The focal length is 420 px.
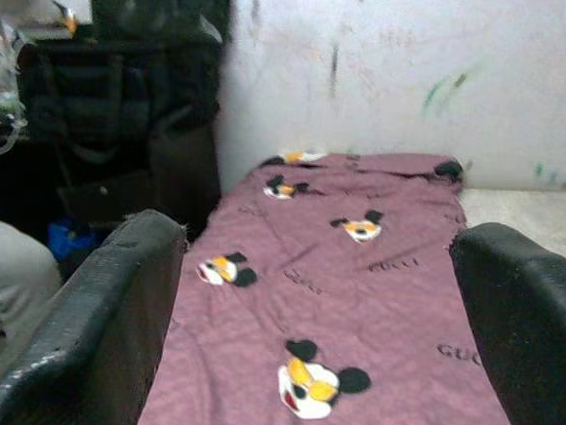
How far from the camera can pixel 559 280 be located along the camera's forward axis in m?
0.069

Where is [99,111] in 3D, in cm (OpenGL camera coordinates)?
(-43.4, 23.9, -99.8)

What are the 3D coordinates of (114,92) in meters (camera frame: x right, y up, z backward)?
(-0.389, 0.274, -0.970)

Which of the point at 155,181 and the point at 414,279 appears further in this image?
the point at 155,181

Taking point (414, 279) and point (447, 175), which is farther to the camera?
point (447, 175)

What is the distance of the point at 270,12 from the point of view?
1.185 meters

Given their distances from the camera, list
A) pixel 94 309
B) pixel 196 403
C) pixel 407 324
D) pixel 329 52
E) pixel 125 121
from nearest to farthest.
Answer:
pixel 94 309 → pixel 196 403 → pixel 407 324 → pixel 125 121 → pixel 329 52

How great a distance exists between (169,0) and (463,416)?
119.5cm

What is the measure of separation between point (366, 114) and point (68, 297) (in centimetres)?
123.4

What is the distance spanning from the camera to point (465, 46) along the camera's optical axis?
1.103m

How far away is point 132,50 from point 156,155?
9.71 inches

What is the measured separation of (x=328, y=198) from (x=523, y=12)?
2.169 feet

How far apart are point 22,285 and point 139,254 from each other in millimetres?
981

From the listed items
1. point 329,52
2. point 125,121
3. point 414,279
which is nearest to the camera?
point 414,279

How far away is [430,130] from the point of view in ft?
3.952

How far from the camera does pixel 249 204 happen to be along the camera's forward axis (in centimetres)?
110.9

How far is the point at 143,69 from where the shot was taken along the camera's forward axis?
0.948 metres

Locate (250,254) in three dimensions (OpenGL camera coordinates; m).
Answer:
(-0.071, -0.090, -0.905)

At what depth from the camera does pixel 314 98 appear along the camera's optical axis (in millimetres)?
1247

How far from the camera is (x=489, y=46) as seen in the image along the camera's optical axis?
3.576ft

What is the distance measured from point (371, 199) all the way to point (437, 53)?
435mm

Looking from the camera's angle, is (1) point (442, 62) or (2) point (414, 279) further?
(1) point (442, 62)

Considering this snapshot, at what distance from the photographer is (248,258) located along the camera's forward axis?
2.930ft
